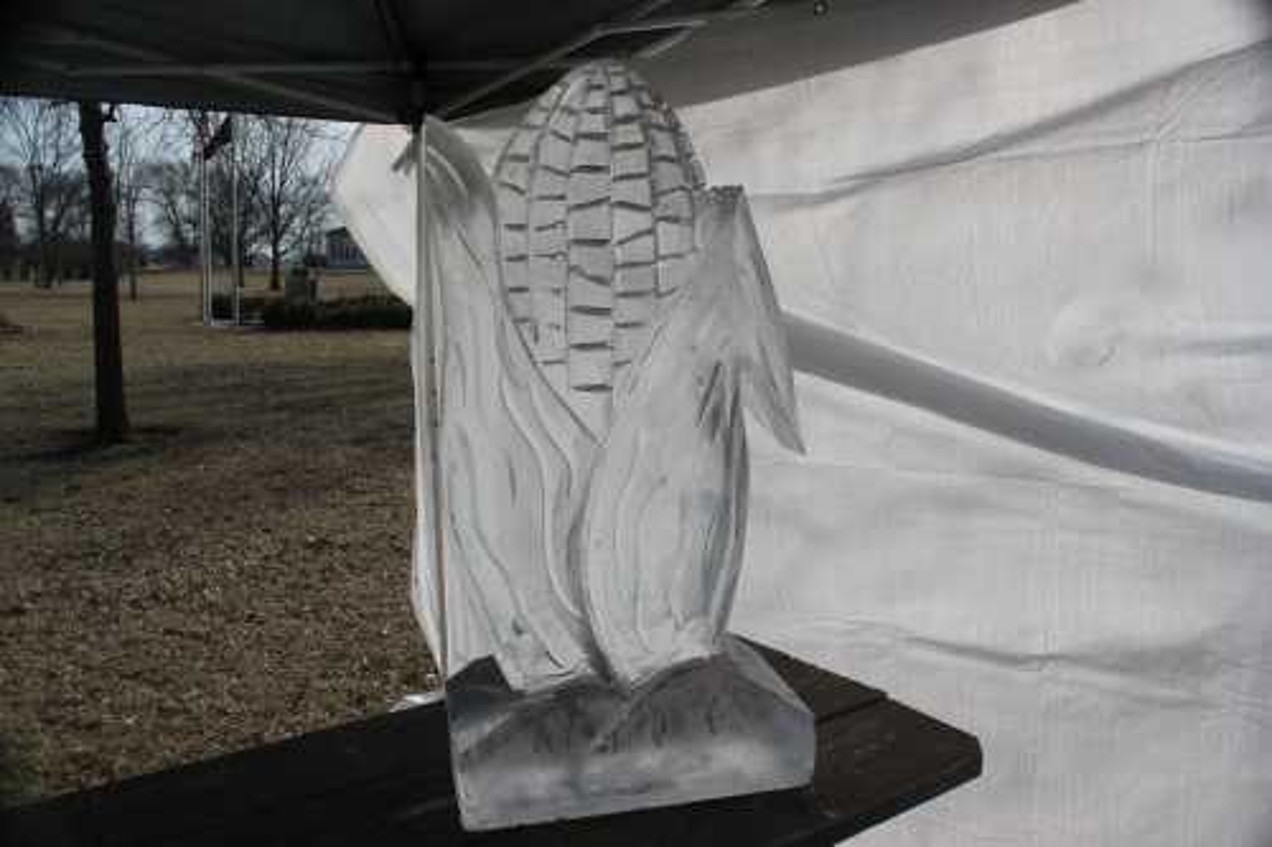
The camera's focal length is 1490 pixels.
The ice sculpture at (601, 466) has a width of 0.51 m.
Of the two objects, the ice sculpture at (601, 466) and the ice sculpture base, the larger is the ice sculpture.
